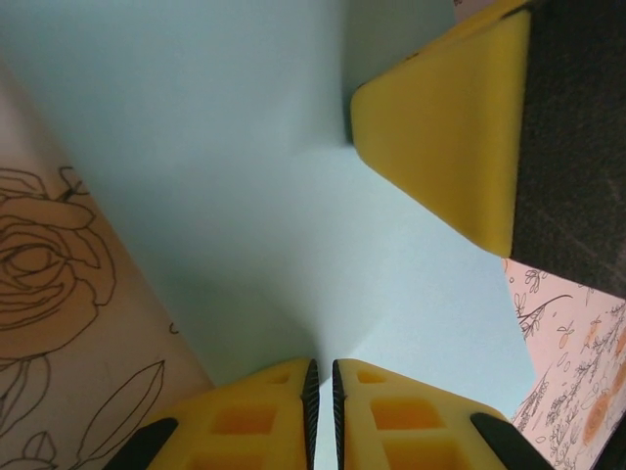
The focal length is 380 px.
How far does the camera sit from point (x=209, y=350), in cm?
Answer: around 7.7 cm
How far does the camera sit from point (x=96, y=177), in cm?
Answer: around 5.9 cm
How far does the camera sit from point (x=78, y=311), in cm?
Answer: around 6.2 cm
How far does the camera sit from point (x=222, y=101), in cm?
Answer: around 6.8 cm
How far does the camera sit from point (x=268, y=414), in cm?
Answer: around 7.0 cm
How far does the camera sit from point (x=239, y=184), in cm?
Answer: around 7.3 cm
